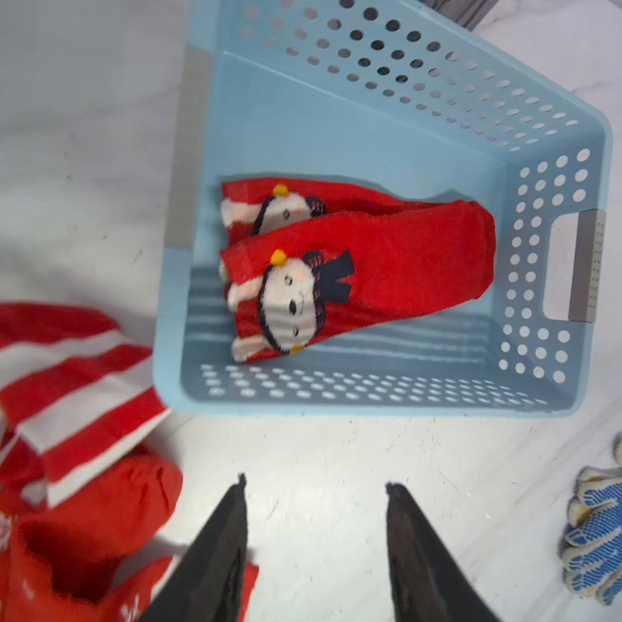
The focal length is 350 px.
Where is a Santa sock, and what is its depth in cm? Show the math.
Pixel: (341, 273)
Opposite edges: (342, 213), (373, 323)
Size in the image = sqrt((373 - 342)**2 + (323 - 213)**2) = 114 px
True size ~ 8.1 cm
Distance from the camera = focal length * true size / size in the image = 350 * 8.1 / 114 = 24.9 cm
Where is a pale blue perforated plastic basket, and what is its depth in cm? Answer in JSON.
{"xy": [366, 94], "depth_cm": 25.3}
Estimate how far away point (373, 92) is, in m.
0.25
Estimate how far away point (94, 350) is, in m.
0.17
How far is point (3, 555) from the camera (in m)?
0.19
